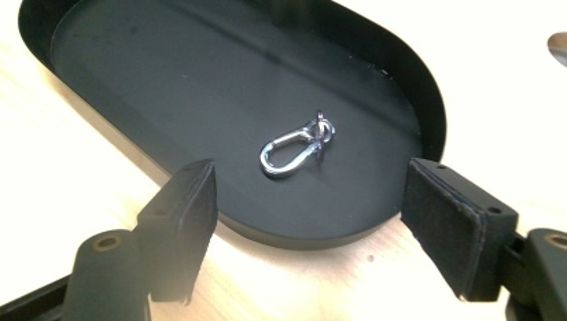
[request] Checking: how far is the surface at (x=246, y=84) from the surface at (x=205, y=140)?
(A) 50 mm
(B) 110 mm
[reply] A
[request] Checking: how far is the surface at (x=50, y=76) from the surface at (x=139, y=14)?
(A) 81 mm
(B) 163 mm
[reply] A
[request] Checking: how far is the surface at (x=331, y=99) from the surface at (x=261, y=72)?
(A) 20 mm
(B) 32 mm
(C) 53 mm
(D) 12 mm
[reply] C
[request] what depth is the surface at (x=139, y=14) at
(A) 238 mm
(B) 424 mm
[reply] A
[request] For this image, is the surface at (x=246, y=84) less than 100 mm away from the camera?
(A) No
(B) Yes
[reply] A
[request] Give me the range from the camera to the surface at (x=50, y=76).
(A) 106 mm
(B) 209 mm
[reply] B
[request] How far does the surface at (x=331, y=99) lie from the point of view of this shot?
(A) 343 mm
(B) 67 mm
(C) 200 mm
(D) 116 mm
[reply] C
